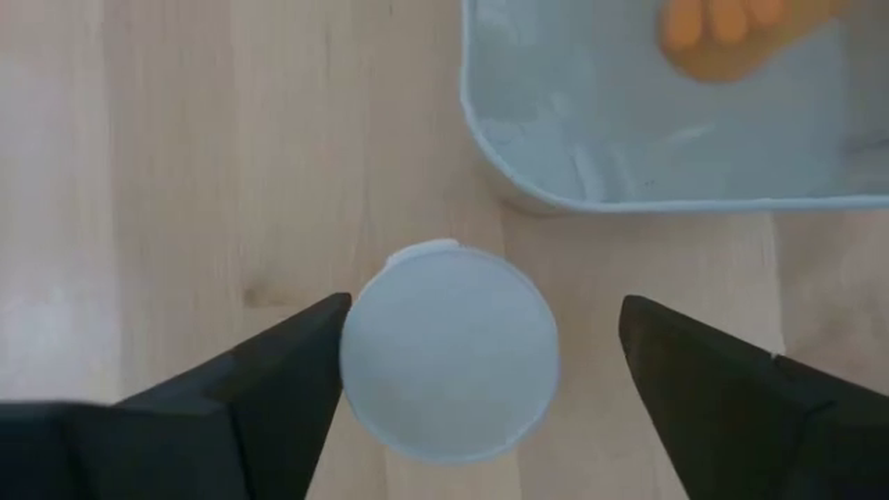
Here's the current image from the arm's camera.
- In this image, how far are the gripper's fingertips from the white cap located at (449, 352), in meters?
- 0.024 m from the fingertips.
